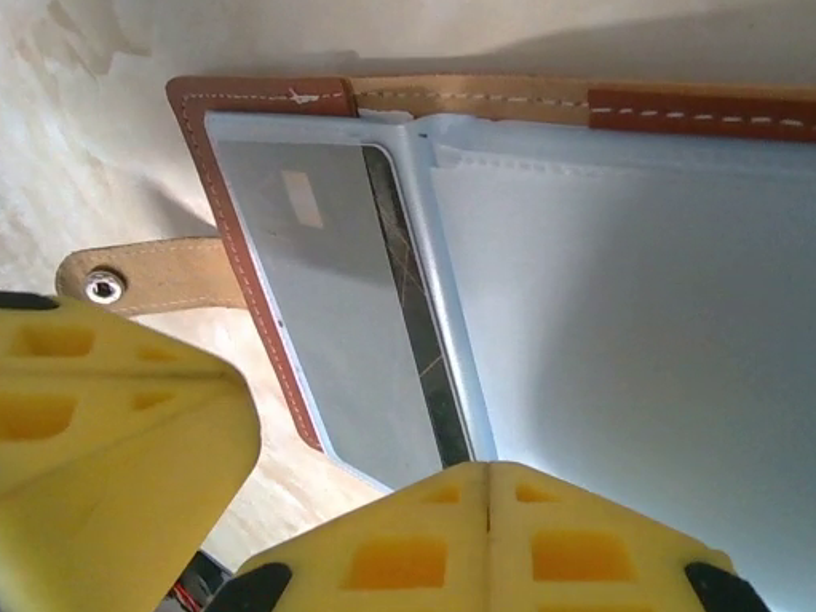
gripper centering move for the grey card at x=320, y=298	35 mm left; 8 mm up
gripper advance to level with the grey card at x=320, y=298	45 mm
